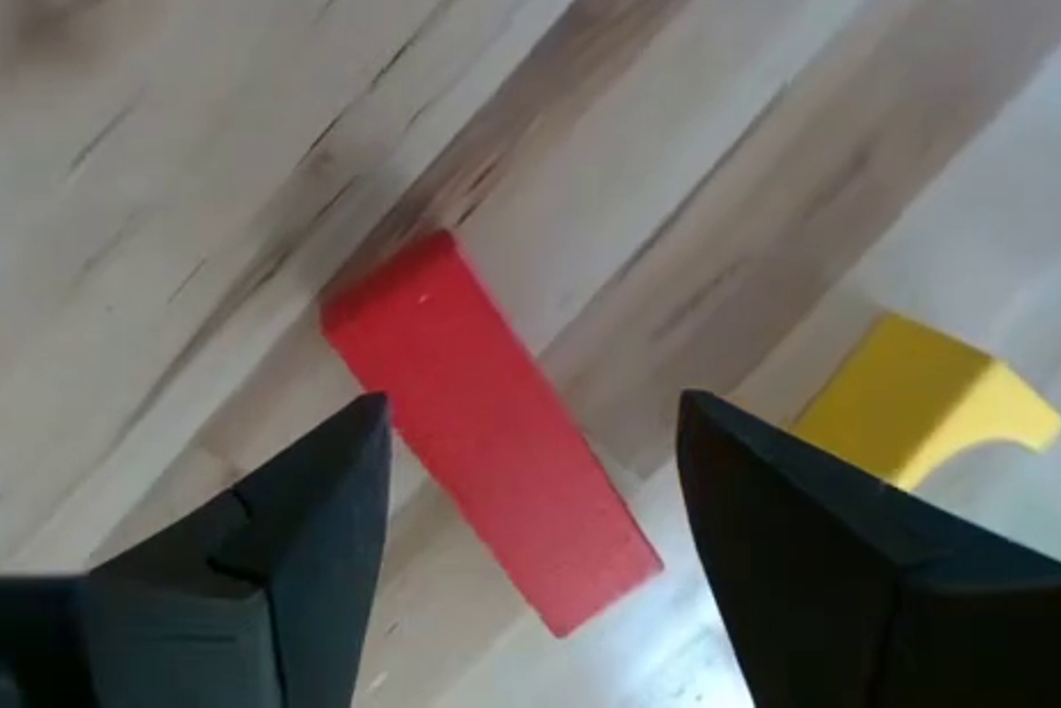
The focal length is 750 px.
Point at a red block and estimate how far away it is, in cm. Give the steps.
Position in the image: (423, 339)
Edges: (435, 476), (555, 395)
Apparent size = √((555 - 435)² + (476 - 395)²) = 145 px
Actual size ≈ 2.7 cm
Depth = focal length · actual size / apparent size = 750 · 2.7 / 145 = 14.0 cm
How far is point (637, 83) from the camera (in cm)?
14.5
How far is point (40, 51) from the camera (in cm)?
12.0
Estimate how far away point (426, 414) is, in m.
0.137
